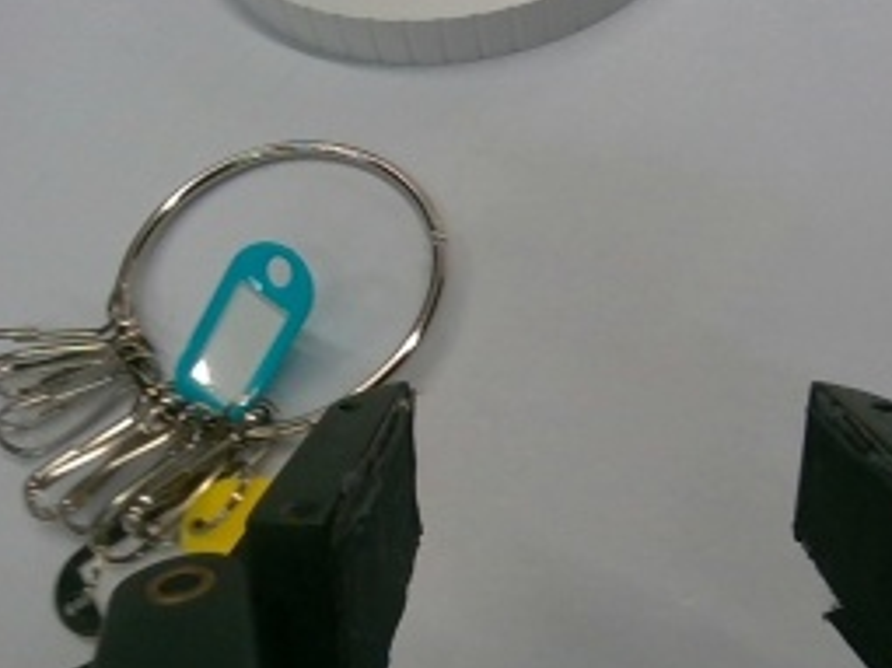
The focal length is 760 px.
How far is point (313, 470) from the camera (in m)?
0.077
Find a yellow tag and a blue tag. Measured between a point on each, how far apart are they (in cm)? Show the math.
Yellow tag: at (215, 526), depth ≈ 16.4 cm
Blue tag: at (260, 302), depth ≈ 17.4 cm
Difference across the image ≈ 5.0 cm
Depth difference = 17.4 − 16.4 = 1.0 cm
Straight-line distance = √(difference across the image² + depth difference²) = √(5.0² + 1.0²) = 5.1 cm
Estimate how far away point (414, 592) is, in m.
0.165
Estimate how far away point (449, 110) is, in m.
0.219
